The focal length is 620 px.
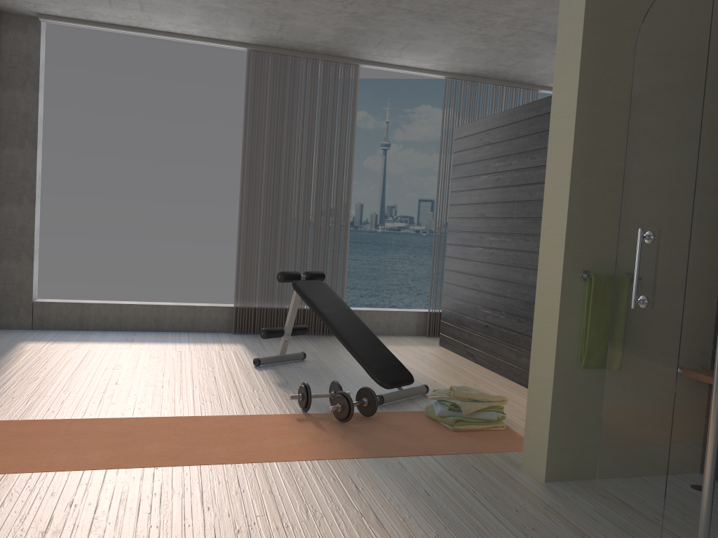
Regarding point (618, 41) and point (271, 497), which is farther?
point (618, 41)

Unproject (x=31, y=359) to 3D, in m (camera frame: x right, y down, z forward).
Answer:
(-2.38, 0.66, 4.52)

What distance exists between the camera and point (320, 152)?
20.2ft

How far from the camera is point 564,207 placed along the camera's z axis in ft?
9.11

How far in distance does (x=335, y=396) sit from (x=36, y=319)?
3.51 metres

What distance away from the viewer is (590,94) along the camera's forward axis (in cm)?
274

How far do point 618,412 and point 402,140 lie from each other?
34013 mm

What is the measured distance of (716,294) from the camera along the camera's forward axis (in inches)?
79.0

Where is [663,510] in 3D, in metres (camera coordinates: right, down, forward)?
(1.07, 0.85, 2.18)

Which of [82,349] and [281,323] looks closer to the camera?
[82,349]

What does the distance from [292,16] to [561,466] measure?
154 inches

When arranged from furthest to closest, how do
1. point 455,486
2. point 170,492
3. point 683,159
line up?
1. point 455,486
2. point 170,492
3. point 683,159

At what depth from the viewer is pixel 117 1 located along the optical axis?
4.91 meters

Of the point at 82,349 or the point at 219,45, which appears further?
the point at 219,45

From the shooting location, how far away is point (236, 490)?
2.54 meters

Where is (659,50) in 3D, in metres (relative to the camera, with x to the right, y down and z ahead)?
(1.11, -0.81, 2.30)

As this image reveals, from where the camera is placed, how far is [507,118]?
16.6 ft

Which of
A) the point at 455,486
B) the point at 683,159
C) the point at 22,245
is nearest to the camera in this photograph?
the point at 683,159

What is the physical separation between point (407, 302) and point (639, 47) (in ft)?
110

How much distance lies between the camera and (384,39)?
5438mm

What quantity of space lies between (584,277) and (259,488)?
168 cm

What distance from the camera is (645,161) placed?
234cm

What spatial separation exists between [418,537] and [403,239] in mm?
33656
